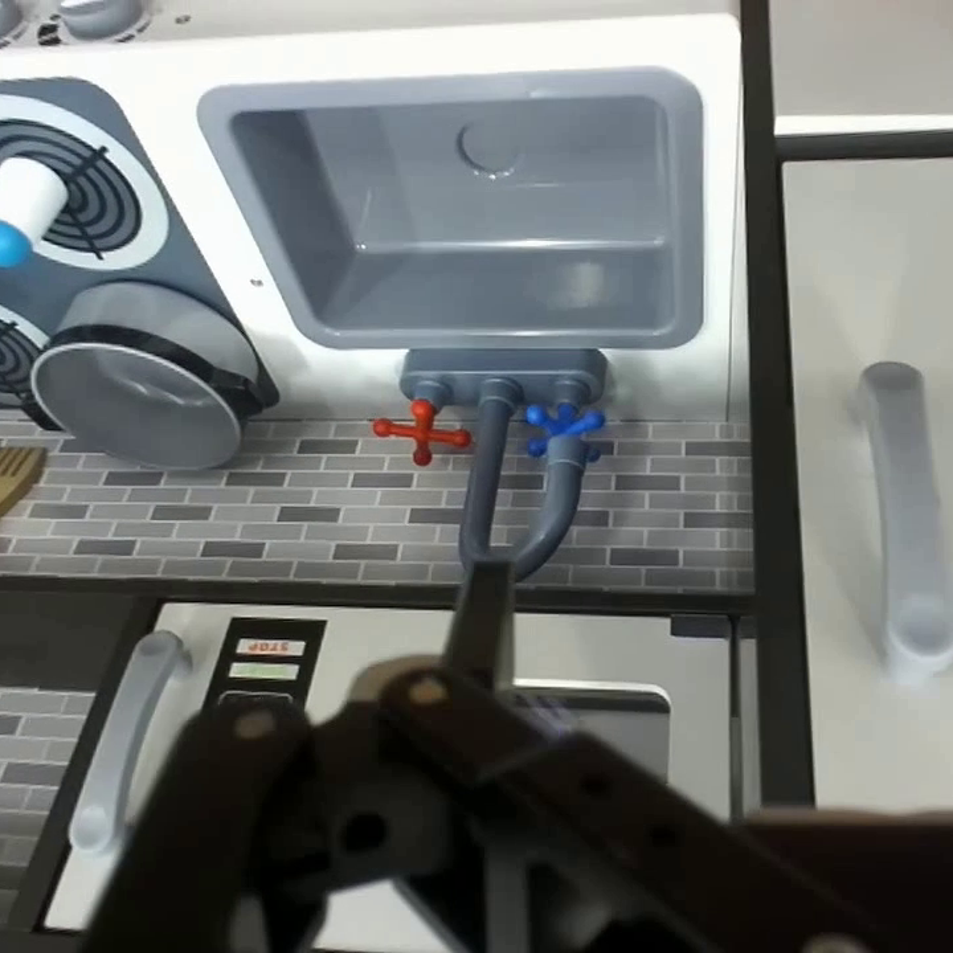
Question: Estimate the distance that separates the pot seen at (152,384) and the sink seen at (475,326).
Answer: About 20.4 cm.

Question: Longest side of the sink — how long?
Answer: Around 25.7 cm, longest side.

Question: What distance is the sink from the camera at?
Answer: Close to 59.8 cm.

